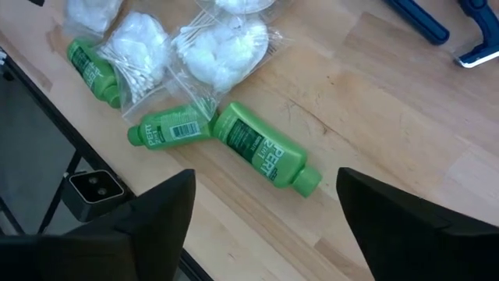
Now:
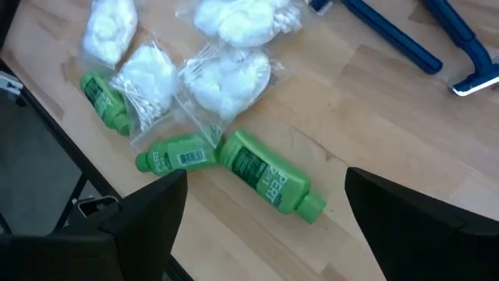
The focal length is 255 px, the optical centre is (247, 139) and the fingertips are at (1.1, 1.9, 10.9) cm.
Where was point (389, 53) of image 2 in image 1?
[393, 21]
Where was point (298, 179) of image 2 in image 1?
[294, 153]
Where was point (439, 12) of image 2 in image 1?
out of view
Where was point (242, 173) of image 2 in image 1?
[237, 146]
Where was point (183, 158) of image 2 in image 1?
[176, 131]
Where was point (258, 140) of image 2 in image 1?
[254, 113]
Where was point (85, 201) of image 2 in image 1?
[76, 175]
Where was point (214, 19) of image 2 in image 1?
out of view
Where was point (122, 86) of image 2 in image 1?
[112, 55]
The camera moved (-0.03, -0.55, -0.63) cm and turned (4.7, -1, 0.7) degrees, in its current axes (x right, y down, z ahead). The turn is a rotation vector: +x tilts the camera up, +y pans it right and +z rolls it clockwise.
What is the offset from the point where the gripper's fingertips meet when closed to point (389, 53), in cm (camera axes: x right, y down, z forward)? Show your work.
Match in image 1: (393, 21)
Lens distortion: small
Corrected for the turn = (393, 21) rotated by (-4.7, 1, -0.7) degrees = (393, 43)
Disparity in y = 43 - 53 = -10 px
Pixels from centre = 43 - 139 = -96 px
Depth = (focal length * move down - pixels from centre * move ahead) / disparity = (255 * (-0.55) - (-96) * (-0.63)) / (-10) = (-140.25 - 60.48) / (-10) = -200.73 / (-10) = 20.1 cm
Right of the camera ≈ 11.4 cm
Down from the camera ≈ -6.9 cm
Offset = (right, down, depth) - fingertips = (11.4, -6.9, 20.1) - (1.1, 1.9, 10.9) = (10.3, -8.8, 9.2) cm
Between the fingers? no
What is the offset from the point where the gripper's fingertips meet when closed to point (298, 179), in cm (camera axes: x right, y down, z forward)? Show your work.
Match in image 1: (294, 153)
Lens distortion: small
Corrected for the turn = (294, 153) rotated by (-4.7, 1, -0.7) degrees = (299, 174)
Disparity in y = 174 - 179 = -5 px, too small to triangulate
Depth by eye ≈ 20.1 cm
Right of the camera = (x - centre x) * depth / focal length = (298 - 247) * 20.1 / 255 = 4.0 cm
Down from the camera = (y - centre y) * depth / focal length = (179 - 139) * 20.1 / 255 = 3.2 cm
Offset = (right, down, depth) - fingertips = (4.0, 3.2, 20.1) - (1.1, 1.9, 10.9) = (2.9, 1.3, 9.2) cm
Between the fingers? no
